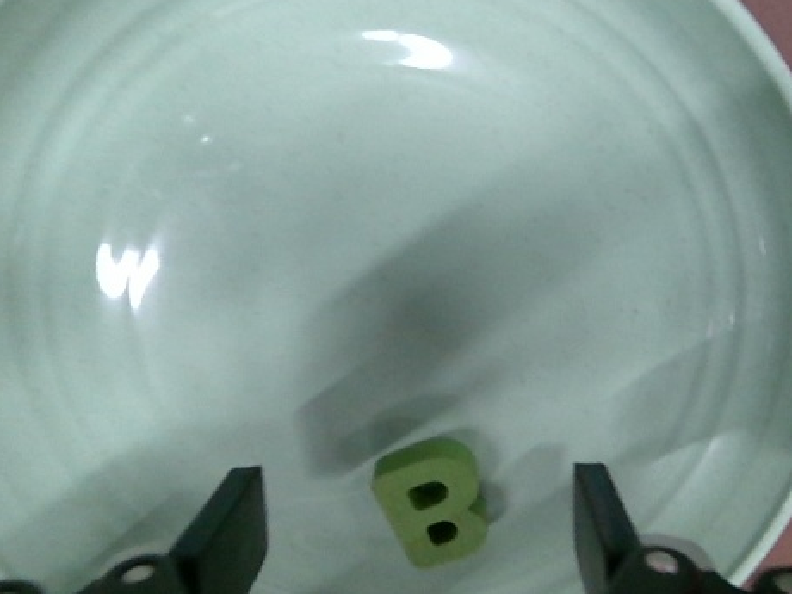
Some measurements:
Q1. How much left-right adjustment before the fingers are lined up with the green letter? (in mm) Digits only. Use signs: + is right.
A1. +2

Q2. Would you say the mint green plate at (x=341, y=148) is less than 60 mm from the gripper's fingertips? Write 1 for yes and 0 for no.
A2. 0

